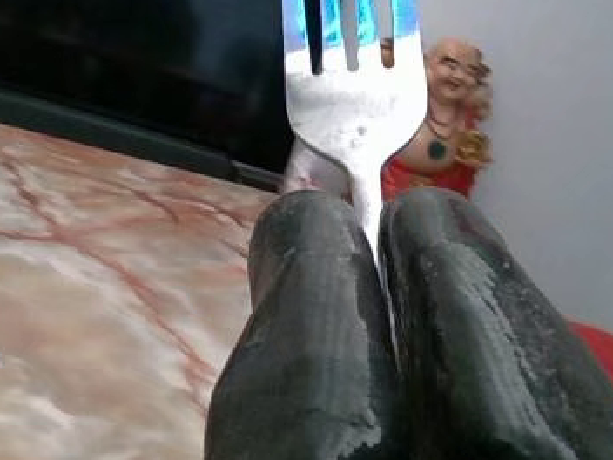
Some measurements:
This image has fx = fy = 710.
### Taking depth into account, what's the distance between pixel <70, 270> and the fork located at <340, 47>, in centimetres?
My estimate is 44.1 centimetres.

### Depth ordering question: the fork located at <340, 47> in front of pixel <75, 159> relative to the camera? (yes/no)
Yes.

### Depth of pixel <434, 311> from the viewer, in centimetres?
Its depth is about 6.9 centimetres.

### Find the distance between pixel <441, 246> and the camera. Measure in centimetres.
I'd estimate 7.8 centimetres.

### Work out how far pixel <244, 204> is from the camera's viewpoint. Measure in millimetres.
Roughly 854 millimetres.

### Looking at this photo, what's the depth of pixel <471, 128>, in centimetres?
I'd estimate 157.7 centimetres.

